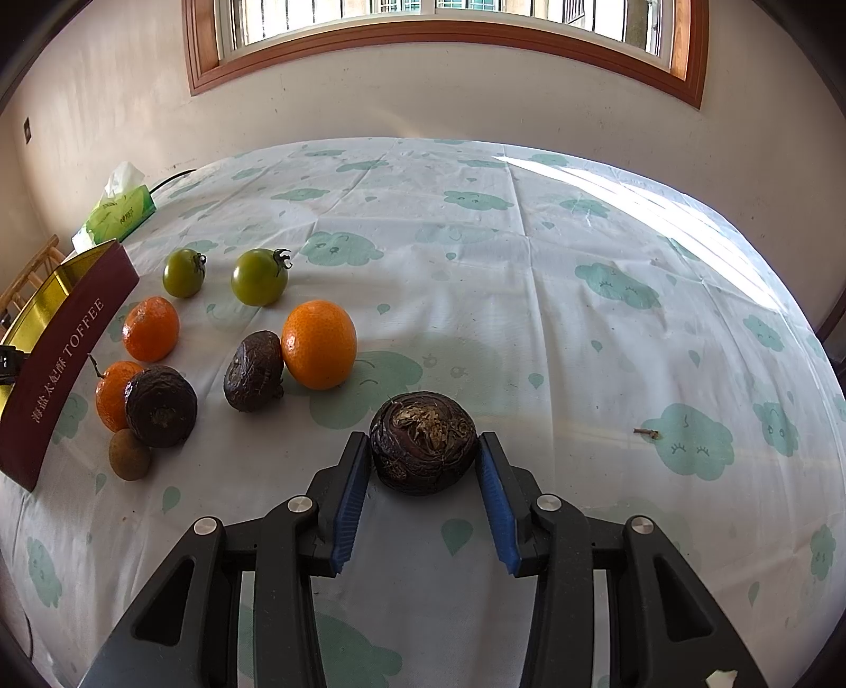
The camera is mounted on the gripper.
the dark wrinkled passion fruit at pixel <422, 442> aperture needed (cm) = 3.8
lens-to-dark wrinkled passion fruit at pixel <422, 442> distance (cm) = 10.5
